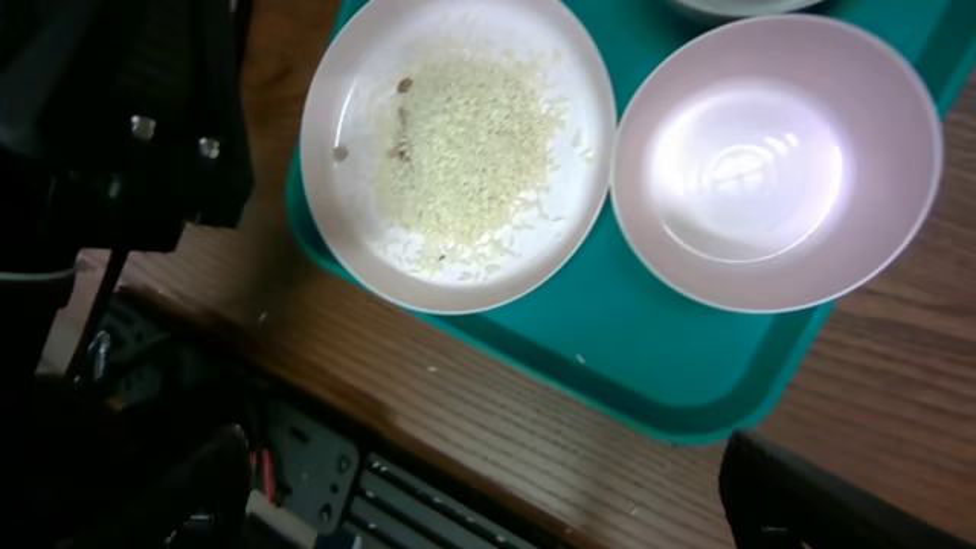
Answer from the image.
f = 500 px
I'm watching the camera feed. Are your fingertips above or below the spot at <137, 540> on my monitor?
Above.
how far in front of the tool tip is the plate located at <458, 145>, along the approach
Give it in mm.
204 millimeters.
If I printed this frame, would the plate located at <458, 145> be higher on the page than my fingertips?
Yes.
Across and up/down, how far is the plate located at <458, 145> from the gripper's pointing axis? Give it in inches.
Left by 0.6 inches, then up by 0.9 inches.
